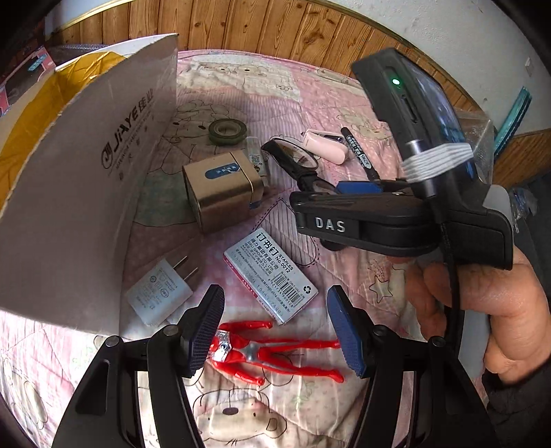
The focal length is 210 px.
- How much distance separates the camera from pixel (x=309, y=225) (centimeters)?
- Its depth is about 12.7 centimeters.
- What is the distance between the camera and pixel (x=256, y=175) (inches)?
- Close to 6.1 inches.
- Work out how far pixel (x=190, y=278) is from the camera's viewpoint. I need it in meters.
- 0.150 meters, roughly.
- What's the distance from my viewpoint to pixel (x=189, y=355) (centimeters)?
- I'd estimate 6.6 centimeters.
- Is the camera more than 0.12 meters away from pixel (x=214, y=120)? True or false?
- True.
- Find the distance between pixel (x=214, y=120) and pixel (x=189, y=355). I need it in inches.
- Just about 10.8 inches.
